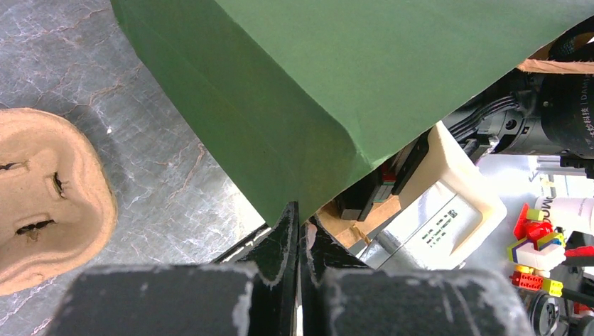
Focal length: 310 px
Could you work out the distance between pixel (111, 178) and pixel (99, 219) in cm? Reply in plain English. Around 7.6 cm, point to point.
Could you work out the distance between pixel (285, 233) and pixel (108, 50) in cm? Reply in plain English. Around 26.2 cm, point to point.
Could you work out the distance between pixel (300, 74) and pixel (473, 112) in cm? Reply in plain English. Around 11.3 cm, point to point.
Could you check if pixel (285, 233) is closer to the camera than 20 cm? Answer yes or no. yes
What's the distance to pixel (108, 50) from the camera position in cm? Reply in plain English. Its depth is about 26.8 cm.
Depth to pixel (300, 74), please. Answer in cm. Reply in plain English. I'd estimate 11.2 cm.
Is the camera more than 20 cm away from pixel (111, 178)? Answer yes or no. yes
